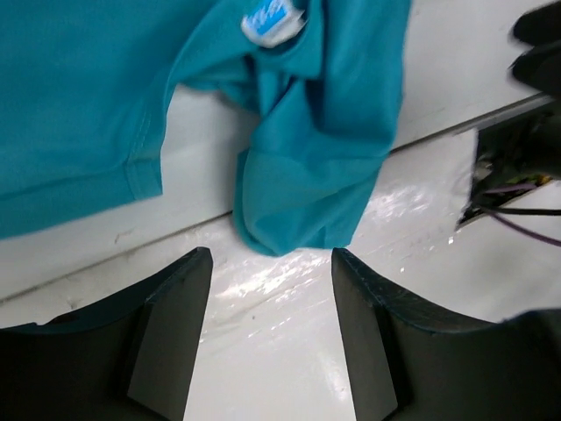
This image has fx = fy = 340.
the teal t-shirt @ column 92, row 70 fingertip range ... 111 millimeters
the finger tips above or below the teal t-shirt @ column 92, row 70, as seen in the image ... below
